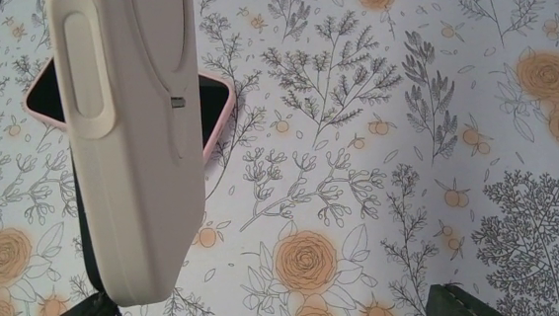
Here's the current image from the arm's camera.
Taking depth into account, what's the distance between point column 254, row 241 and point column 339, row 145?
roughly 8.8 centimetres
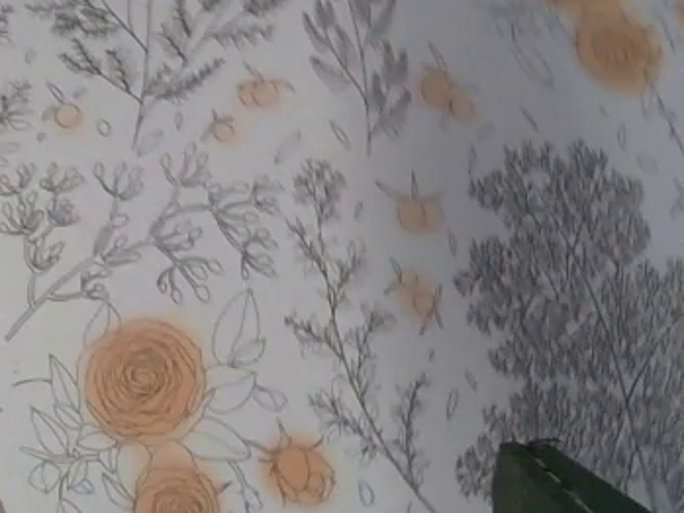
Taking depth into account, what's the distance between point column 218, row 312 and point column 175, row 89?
roughly 8.1 centimetres
